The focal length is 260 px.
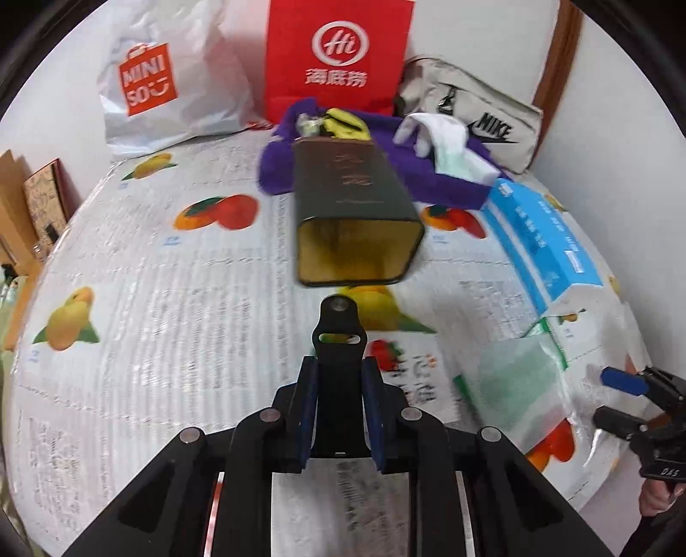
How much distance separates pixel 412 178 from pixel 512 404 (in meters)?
0.229

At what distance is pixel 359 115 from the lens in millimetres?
355

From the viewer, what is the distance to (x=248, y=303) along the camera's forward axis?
170 millimetres

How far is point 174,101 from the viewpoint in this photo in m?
0.222

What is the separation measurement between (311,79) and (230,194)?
0.266 meters

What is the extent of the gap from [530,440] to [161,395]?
24.9 centimetres

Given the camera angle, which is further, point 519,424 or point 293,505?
point 519,424

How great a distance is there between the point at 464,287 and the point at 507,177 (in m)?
0.260

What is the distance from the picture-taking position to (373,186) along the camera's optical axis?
16.0 centimetres

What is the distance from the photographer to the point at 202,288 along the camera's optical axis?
17.1 centimetres

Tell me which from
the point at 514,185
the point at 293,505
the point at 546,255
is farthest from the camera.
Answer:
the point at 514,185

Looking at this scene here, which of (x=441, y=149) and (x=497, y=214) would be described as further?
(x=441, y=149)

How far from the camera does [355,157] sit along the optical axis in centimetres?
18.1

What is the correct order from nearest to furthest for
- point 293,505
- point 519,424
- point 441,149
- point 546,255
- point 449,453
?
point 449,453
point 293,505
point 519,424
point 546,255
point 441,149

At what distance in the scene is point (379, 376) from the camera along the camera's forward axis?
102 mm

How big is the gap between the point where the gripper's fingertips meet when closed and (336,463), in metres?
0.054

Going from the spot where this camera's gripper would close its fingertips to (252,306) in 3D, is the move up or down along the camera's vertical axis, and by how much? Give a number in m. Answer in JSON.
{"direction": "up", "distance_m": 0.029}

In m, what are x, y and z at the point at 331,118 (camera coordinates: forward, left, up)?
(0.268, 0.009, 0.219)

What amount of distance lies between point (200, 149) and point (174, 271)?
23.4 cm

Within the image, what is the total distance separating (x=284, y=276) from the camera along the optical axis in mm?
188

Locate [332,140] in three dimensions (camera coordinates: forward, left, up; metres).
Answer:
(0.197, 0.005, 0.134)

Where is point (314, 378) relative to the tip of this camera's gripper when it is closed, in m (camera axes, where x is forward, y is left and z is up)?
(-0.028, 0.010, 0.002)

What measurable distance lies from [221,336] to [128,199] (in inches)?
9.10

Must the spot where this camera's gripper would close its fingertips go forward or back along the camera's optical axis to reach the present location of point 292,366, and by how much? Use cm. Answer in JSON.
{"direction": "forward", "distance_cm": 1.9}

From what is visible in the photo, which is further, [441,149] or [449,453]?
[441,149]

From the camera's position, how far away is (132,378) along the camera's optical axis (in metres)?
0.124

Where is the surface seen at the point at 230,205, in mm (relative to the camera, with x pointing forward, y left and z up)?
(226, 103, 88)
